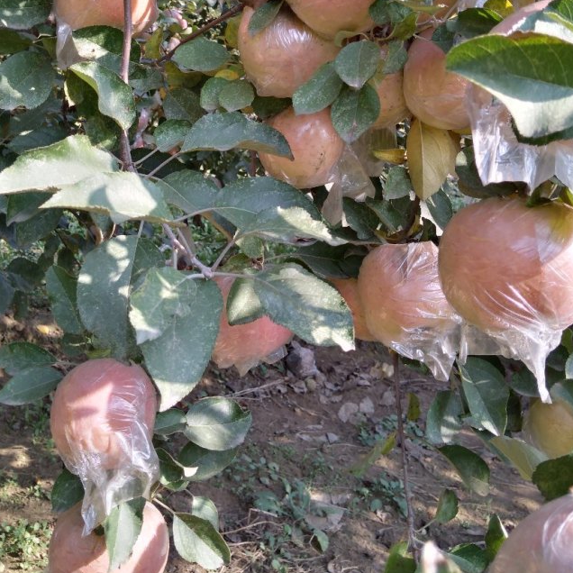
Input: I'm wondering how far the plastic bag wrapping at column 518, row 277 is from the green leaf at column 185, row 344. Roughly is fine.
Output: 17 cm
